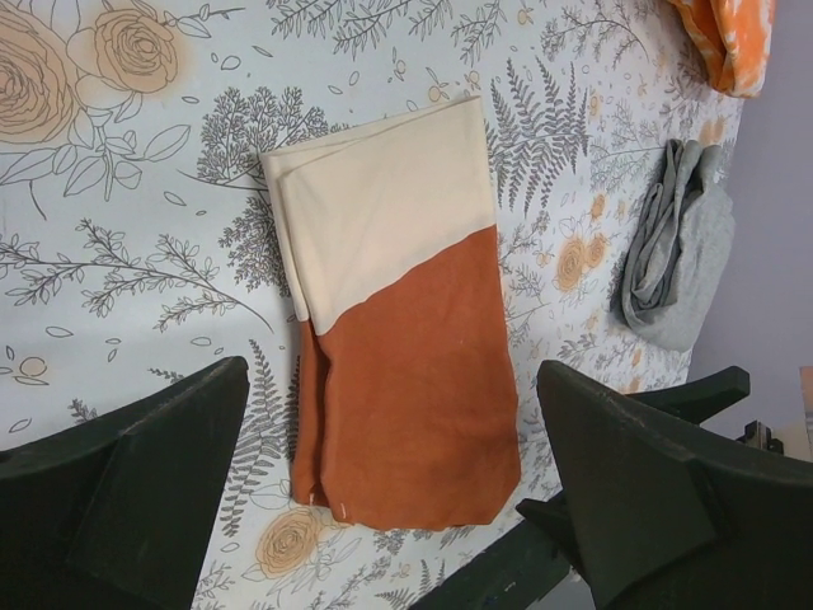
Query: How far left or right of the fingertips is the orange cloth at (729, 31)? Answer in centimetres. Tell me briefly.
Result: 25.8 cm right, approximately.
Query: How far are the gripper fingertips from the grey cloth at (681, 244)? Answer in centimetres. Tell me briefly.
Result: My estimate: 40.8 cm.
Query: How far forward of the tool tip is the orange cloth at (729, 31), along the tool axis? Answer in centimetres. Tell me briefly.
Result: The orange cloth at (729, 31): 33.1 cm.
